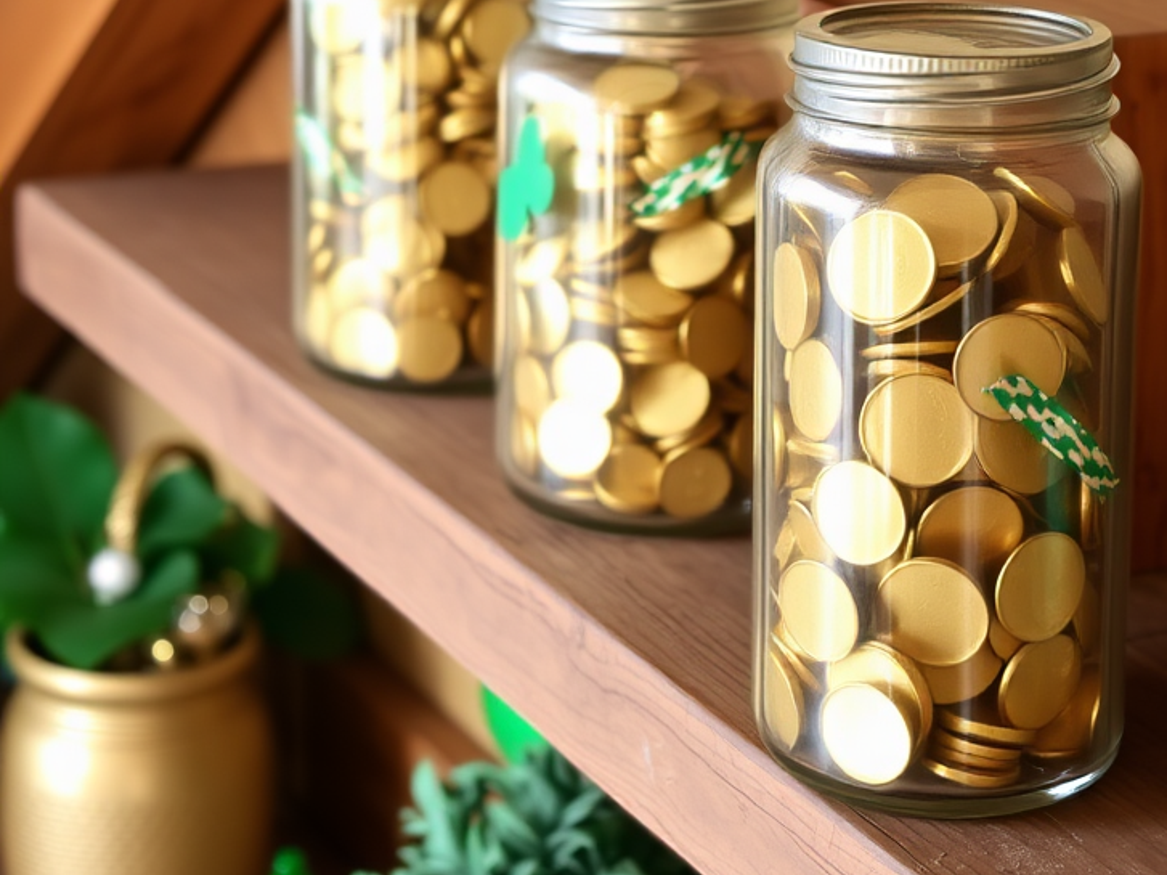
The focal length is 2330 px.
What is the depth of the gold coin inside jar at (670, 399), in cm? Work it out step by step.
Opposite edges: (630, 399), (710, 399)
Physical size ≈ 3.1 cm
Size in the image = 710 - 630 = 80 px
Depth = focal length · physical size / size in the image = 2330 · 3.1 / 80 = 90.3 cm
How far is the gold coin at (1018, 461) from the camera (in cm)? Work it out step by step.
Opposite edges: (977, 420), (1045, 488)
Physical size ≈ 2.9 cm
Size in the image = √((1045 - 977)² + (488 - 420)²) = 96 px
Depth = focal length · physical size / size in the image = 2330 · 2.9 / 96 = 70.4 cm
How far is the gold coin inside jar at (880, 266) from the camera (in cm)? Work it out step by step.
Opposite edges: (880, 208), (880, 323)
Physical size ≈ 3.4 cm
Size in the image = 323 - 208 = 115 px
Depth = focal length · physical size / size in the image = 2330 · 3.4 / 115 = 68.9 cm
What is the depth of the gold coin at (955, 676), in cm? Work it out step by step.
Opposite edges: (929, 689), (1000, 660)
Physical size ≈ 2.3 cm
Size in the image = √((1000 - 929)² + (689 - 660)²) = 77 px
Depth = focal length · physical size / size in the image = 2330 · 2.3 / 77 = 69.6 cm
